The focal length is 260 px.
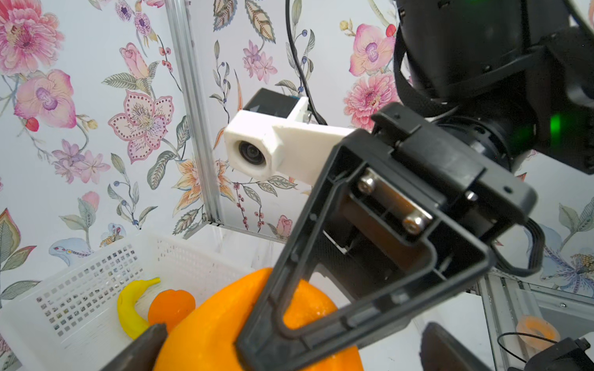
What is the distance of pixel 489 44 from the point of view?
0.131 m

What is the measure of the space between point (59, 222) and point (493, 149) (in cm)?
68.6

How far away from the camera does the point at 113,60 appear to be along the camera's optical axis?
560 millimetres

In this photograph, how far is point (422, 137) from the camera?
0.106 meters

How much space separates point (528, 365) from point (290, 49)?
0.614 meters

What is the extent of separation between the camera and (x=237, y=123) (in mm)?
157

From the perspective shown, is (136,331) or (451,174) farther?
(136,331)

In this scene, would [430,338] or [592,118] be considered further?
[592,118]

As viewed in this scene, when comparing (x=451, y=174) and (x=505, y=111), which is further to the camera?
(x=505, y=111)

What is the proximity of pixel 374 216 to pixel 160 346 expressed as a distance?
86 mm

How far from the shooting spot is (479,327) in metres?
0.462

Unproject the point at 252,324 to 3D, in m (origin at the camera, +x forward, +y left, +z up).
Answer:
(0.081, 0.014, -0.040)

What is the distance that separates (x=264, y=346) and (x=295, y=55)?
1.933 ft

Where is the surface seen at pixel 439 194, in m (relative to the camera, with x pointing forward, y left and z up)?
(0.095, -0.051, -0.003)

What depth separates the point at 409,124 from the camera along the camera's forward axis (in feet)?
0.357

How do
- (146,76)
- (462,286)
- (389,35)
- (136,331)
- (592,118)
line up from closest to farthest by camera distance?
(462,286), (592,118), (136,331), (389,35), (146,76)

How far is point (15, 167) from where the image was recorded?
0.447 meters

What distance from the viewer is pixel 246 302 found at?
8.8 cm

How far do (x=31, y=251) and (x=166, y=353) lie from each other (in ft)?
1.981

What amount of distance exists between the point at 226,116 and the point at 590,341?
745 millimetres

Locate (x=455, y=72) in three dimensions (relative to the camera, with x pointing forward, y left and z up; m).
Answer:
(0.141, -0.084, 0.056)

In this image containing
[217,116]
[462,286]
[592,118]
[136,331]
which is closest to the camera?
[462,286]

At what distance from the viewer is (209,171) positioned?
806mm
